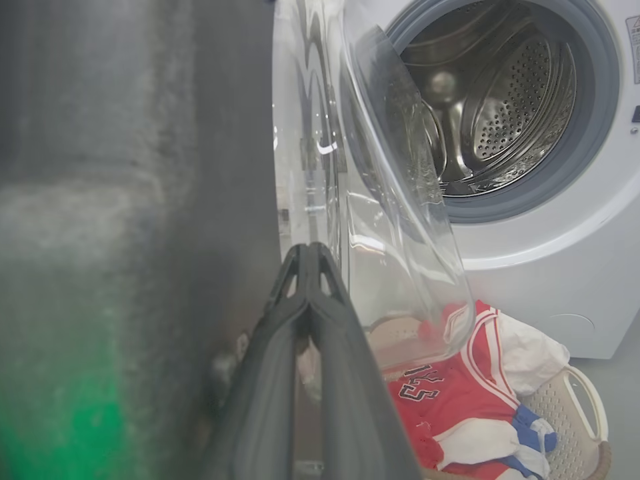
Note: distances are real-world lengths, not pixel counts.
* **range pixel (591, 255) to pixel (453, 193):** 9in
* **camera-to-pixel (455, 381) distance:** 22in
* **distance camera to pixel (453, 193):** 21in
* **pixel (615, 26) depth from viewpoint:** 14in
